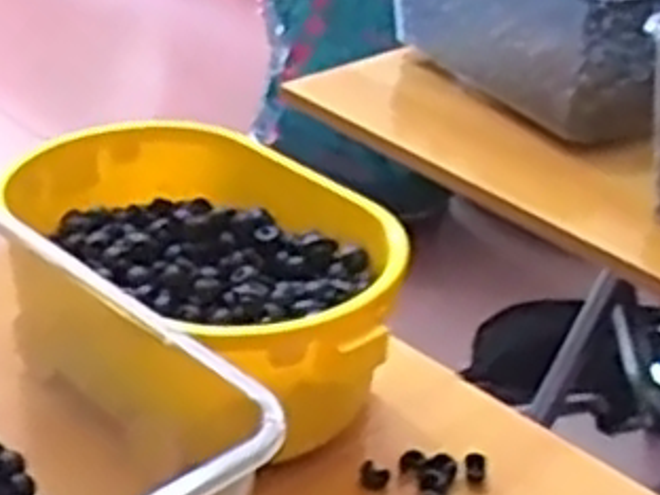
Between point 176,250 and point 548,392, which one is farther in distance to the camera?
point 548,392

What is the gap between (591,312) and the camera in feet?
4.63

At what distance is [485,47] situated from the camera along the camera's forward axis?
3.563 feet

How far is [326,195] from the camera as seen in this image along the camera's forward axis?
656 mm

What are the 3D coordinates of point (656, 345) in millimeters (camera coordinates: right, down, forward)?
(374, 113, 1395)

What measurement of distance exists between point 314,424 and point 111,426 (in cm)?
10.8

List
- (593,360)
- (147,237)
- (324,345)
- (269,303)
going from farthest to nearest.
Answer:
(593,360), (147,237), (269,303), (324,345)

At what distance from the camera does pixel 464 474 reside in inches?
23.95

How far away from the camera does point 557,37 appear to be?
3.447ft

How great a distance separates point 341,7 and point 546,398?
0.58 metres

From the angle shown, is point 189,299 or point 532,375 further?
point 532,375

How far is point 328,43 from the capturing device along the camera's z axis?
1634mm

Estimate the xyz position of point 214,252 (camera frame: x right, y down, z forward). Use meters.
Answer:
(-0.065, 0.003, 0.665)

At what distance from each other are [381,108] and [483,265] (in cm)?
54.1

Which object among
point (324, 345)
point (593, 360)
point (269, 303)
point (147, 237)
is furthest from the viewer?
point (593, 360)

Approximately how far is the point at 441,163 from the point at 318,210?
0.29m

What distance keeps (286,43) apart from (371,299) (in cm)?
118.4

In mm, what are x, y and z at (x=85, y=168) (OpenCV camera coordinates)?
(-147, -48, 705)

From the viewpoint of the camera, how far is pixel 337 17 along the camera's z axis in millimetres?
1616

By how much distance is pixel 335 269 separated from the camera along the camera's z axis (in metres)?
0.64

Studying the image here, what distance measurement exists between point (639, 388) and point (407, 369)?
80.2cm

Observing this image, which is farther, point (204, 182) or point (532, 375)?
point (532, 375)

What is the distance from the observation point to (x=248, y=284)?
24.67 inches
